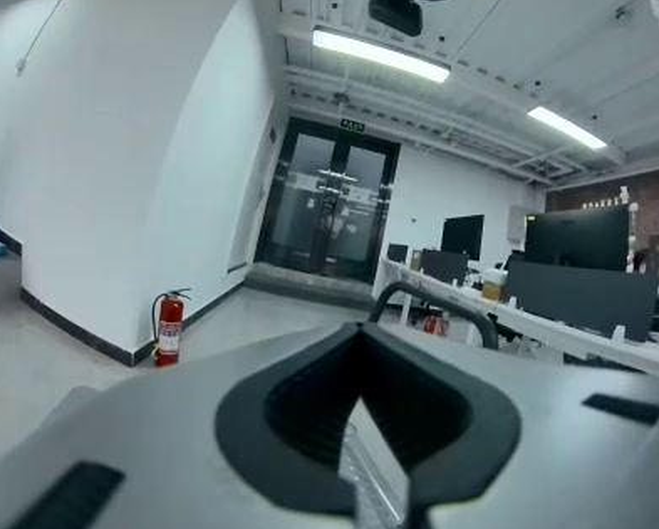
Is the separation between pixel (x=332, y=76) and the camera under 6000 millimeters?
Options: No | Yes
Yes
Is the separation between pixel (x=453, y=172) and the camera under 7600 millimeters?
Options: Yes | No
Yes
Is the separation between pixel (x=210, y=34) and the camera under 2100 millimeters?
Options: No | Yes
Yes
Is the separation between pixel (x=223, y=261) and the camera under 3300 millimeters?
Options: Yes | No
Yes
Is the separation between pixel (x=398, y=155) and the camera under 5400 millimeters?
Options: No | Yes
Yes
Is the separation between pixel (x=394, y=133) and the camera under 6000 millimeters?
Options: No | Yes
Yes
